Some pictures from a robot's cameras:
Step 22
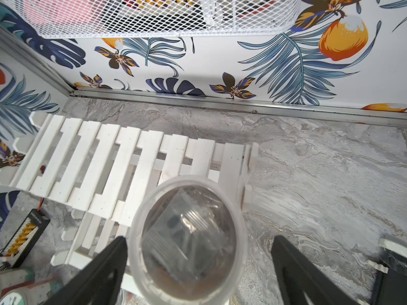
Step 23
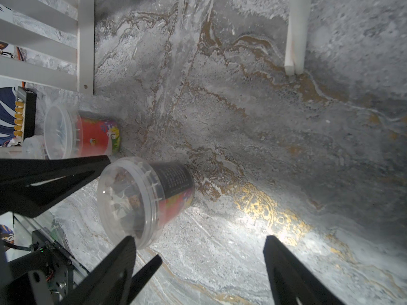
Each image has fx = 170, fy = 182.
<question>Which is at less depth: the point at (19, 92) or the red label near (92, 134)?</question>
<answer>the red label near (92, 134)</answer>
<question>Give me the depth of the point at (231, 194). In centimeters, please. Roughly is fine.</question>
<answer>~16 cm</answer>
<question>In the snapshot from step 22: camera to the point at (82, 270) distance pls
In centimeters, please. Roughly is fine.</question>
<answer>~7 cm</answer>
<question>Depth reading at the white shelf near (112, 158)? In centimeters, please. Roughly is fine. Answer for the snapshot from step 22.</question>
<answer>~21 cm</answer>
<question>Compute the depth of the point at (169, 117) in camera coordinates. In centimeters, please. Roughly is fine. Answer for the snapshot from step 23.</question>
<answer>~19 cm</answer>
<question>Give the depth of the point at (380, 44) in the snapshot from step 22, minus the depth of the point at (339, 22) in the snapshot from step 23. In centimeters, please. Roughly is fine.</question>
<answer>20 cm</answer>
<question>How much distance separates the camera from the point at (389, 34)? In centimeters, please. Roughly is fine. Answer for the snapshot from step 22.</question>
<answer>~30 cm</answer>
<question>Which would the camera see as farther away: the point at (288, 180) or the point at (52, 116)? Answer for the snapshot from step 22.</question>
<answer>the point at (288, 180)</answer>
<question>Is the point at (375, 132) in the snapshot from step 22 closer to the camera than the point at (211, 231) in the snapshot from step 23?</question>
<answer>no</answer>
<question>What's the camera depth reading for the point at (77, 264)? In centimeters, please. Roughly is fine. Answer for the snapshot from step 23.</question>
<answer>~33 cm</answer>
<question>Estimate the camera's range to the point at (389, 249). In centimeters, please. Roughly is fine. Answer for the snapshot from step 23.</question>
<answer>~11 cm</answer>
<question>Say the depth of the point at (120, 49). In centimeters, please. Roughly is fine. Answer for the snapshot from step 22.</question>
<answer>~45 cm</answer>
